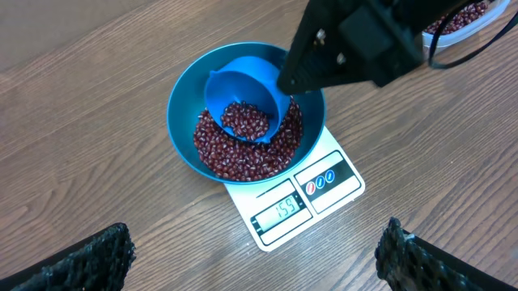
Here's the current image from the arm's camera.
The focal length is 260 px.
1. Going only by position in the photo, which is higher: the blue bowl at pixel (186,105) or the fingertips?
the blue bowl at pixel (186,105)
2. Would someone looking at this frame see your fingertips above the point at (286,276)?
yes
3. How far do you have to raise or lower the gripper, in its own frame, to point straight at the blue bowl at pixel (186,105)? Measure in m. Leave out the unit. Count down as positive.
0.020
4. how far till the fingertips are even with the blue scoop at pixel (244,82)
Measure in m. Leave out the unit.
0.207
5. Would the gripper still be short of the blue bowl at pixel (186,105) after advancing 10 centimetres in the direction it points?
yes
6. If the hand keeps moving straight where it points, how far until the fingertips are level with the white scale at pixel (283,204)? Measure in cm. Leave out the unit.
18.5
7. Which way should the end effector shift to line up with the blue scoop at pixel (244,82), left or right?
left
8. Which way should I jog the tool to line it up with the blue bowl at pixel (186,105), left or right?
left
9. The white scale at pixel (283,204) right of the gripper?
yes
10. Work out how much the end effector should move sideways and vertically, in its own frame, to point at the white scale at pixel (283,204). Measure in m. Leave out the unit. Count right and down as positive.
(0.029, 0.133)
